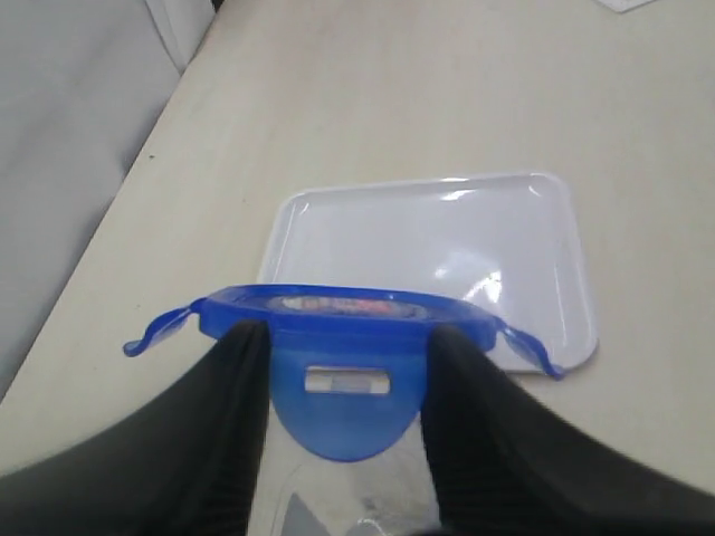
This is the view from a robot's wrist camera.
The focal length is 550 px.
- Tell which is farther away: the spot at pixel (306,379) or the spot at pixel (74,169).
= spot at pixel (74,169)
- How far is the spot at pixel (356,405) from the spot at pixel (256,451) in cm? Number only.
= 2.3
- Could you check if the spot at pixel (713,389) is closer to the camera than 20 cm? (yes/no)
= no
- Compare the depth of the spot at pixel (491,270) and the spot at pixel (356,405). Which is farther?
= spot at pixel (491,270)
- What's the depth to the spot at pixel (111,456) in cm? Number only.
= 6.4
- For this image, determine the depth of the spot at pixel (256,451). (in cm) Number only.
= 10.6
